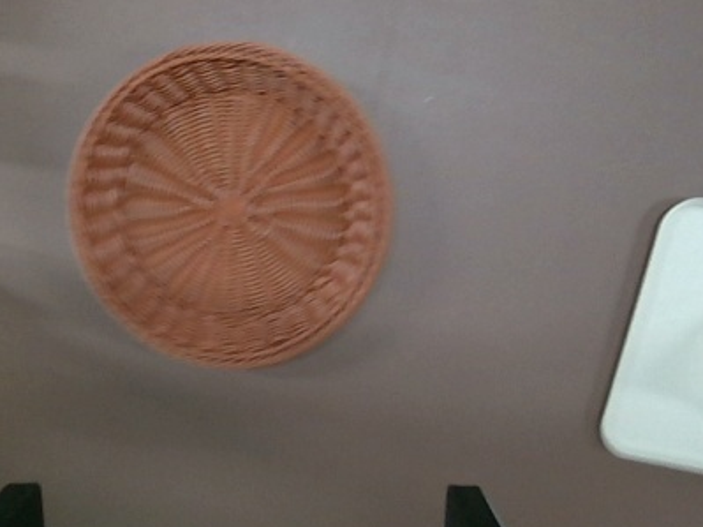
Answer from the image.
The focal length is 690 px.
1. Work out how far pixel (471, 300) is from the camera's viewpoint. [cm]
around 68.5 centimetres
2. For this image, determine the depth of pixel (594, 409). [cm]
around 70.6 centimetres
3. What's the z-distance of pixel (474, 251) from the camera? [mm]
around 678 millimetres
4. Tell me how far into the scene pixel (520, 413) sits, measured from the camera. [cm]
around 70.4 centimetres
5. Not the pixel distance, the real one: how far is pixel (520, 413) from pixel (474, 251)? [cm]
around 17.4 centimetres
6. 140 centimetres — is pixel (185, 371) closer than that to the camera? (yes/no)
yes
